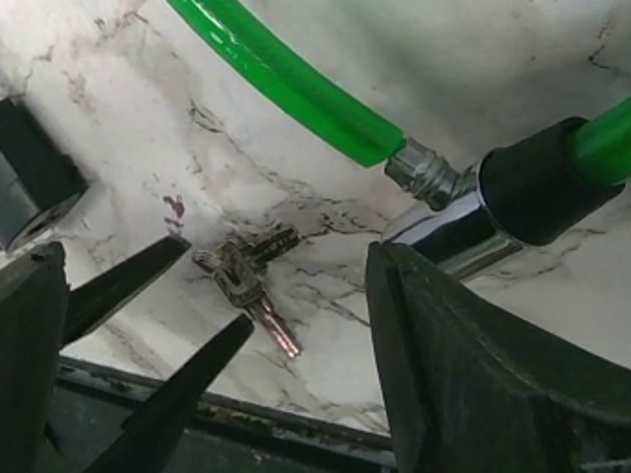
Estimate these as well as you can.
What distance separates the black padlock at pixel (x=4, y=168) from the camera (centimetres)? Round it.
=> 26 centimetres
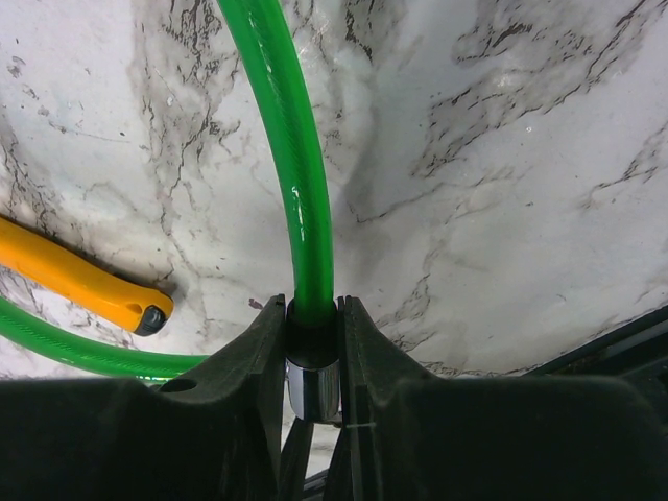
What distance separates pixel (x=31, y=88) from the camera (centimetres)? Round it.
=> 16 centimetres
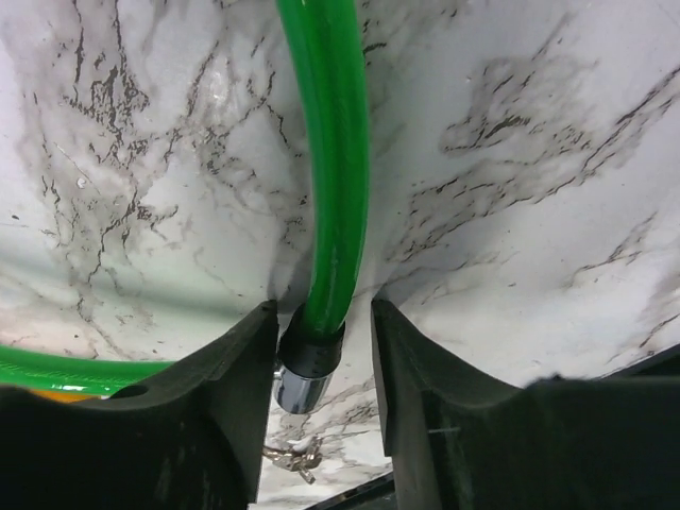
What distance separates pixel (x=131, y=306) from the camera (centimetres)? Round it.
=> 16 centimetres
